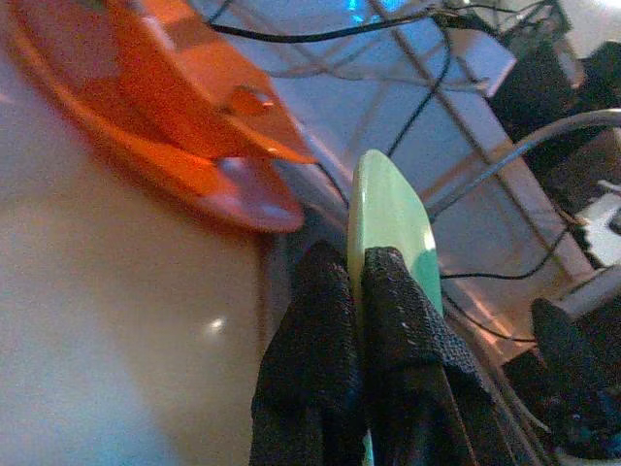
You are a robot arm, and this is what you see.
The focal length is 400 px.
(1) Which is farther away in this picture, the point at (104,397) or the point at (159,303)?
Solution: point at (159,303)
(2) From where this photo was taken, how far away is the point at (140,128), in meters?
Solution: 0.250
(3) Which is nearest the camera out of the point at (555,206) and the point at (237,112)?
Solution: point at (237,112)
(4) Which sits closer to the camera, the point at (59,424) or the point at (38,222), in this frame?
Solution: point at (59,424)
